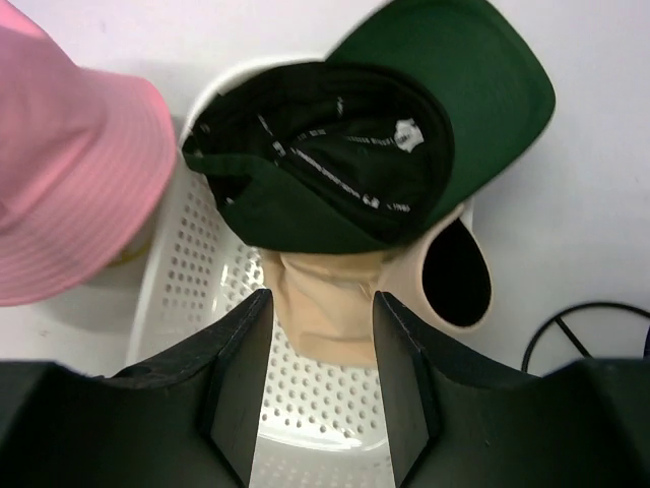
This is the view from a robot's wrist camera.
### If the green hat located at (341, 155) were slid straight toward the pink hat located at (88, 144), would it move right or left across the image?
left

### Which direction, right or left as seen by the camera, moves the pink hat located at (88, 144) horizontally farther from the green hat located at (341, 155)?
left

